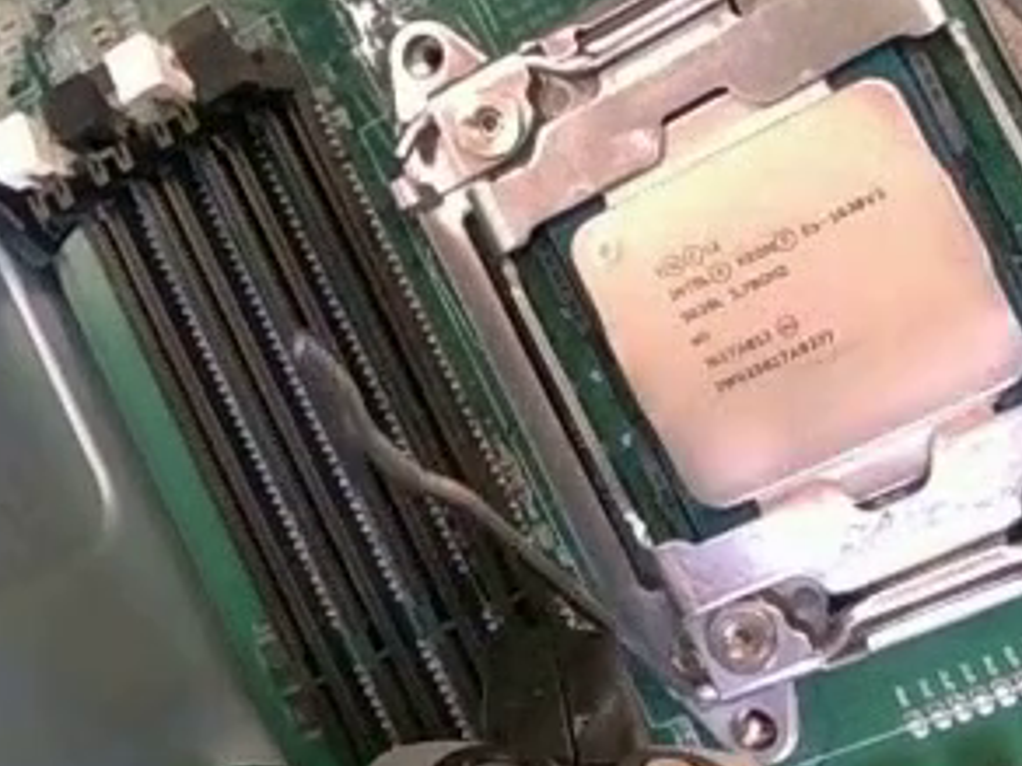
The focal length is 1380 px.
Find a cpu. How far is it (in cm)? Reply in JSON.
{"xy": [799, 337], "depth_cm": 15.9}
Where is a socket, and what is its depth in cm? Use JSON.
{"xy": [502, 190], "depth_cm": 16.9}
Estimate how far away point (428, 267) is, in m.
0.18
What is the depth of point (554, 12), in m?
0.17
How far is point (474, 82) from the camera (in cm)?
17.2
